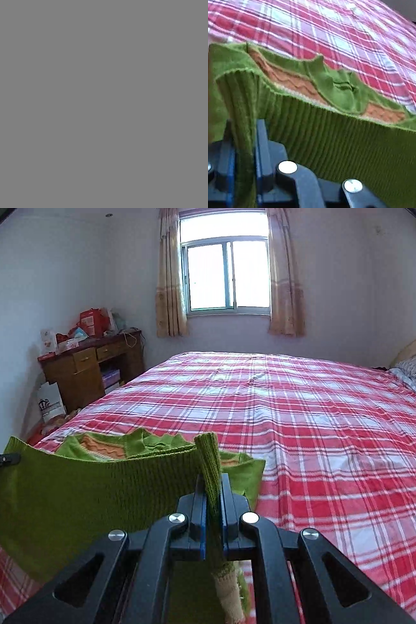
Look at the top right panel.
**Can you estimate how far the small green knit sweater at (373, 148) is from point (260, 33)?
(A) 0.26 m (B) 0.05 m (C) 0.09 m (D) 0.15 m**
A

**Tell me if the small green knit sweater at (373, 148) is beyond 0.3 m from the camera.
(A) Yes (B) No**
B

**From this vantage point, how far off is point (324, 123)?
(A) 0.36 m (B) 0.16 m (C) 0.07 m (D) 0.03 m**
B

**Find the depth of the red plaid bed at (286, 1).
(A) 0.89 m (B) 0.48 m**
B

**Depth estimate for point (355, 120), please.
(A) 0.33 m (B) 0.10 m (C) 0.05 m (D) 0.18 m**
D

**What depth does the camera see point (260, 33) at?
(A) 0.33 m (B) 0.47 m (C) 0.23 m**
A

